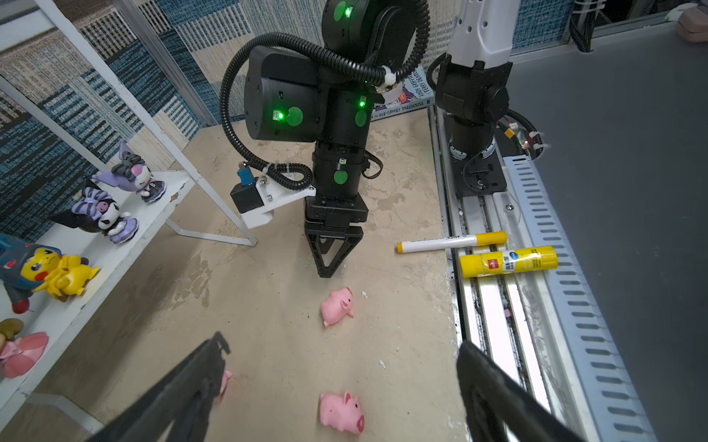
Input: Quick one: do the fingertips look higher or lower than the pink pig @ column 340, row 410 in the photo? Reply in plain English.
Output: In the photo, the fingertips appear higher than the pink pig @ column 340, row 410.
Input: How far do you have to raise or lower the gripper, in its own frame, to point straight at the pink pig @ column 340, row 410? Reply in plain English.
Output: Shift 185 millimetres down.
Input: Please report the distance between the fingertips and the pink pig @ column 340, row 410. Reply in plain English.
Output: 199 millimetres in a straight line.
